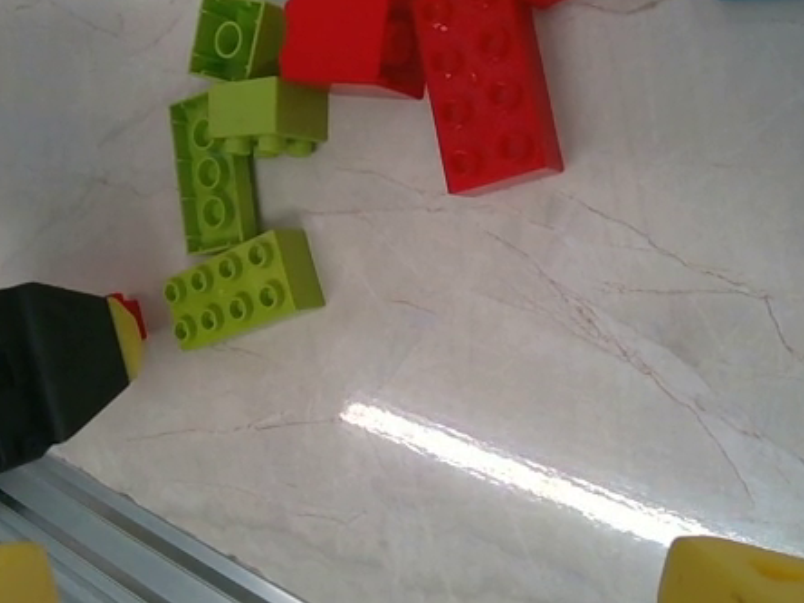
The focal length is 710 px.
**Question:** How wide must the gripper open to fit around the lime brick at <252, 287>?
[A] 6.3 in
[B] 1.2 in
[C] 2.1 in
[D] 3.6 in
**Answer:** B

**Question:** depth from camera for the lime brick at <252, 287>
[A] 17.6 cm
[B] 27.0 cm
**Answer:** B

